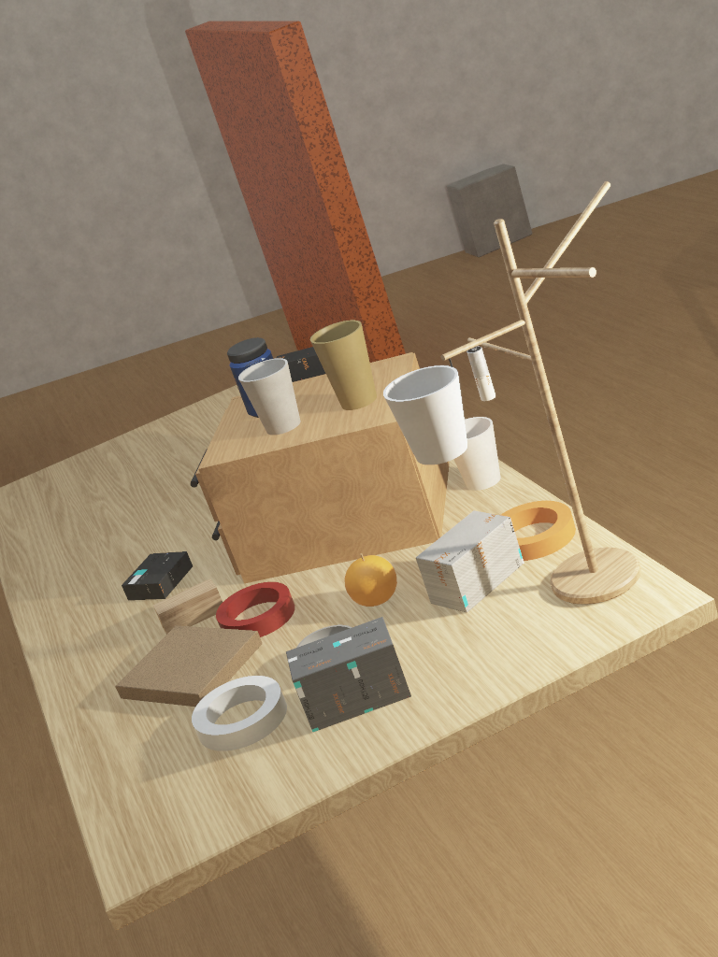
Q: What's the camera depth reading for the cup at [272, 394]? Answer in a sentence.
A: It's roughly 1.85 metres from the lens.
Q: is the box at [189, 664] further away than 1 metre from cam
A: Yes
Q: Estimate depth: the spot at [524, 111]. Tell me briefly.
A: Roughly 4.94 metres from the viewpoint.
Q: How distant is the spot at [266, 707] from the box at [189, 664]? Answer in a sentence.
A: I'd say 0.19 metres.
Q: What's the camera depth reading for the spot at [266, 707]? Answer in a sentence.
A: It's 1.59 metres away.
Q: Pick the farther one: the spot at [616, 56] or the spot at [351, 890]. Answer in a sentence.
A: The spot at [616, 56] is deeper.
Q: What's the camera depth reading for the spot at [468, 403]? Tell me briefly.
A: About 3.83 metres.
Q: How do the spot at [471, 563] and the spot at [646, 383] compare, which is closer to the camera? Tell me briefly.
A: The spot at [471, 563], it seems.
